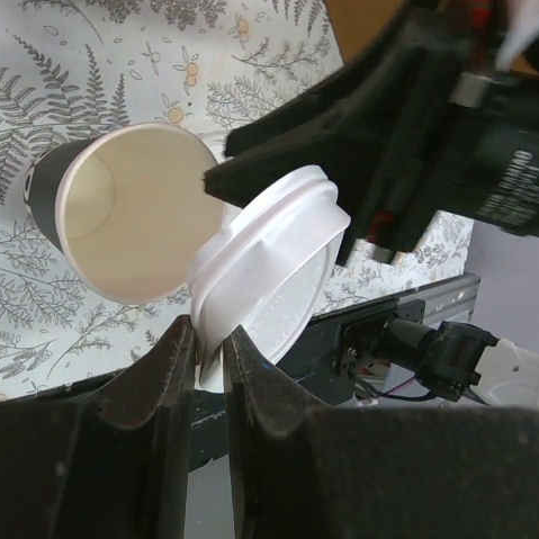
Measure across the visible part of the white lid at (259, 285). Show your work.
Real size ~ 6.1 cm
Endpoints: (198, 342), (342, 210)
Apparent size = sqrt((342 - 198)**2 + (342 - 210)**2) = 195 px
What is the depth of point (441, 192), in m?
0.16
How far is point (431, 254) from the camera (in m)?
0.64
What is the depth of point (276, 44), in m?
0.37
